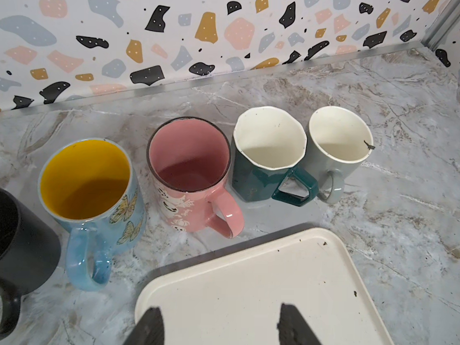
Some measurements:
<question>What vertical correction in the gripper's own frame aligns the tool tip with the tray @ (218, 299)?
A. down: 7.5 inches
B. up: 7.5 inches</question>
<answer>A</answer>
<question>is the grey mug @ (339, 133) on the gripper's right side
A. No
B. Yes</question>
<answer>B</answer>
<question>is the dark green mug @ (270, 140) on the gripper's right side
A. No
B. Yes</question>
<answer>B</answer>
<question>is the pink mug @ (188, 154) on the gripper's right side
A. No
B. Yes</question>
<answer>A</answer>
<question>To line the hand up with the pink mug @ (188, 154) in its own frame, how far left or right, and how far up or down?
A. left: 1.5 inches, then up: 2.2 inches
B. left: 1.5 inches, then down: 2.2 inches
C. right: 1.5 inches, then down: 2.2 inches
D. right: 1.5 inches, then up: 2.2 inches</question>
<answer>B</answer>
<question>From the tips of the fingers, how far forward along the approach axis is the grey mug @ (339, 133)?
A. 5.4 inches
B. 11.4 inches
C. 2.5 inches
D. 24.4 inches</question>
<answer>B</answer>
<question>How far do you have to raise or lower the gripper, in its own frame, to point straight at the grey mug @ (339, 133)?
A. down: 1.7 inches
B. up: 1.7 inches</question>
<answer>A</answer>
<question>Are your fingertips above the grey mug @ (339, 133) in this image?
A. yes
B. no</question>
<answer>B</answer>
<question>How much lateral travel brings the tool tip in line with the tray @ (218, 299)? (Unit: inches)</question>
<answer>left: 0.1 inches</answer>
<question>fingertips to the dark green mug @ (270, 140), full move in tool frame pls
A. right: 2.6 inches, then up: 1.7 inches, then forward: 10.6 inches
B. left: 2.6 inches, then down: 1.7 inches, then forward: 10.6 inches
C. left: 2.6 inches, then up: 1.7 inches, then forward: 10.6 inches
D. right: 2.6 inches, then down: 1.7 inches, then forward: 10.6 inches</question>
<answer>D</answer>
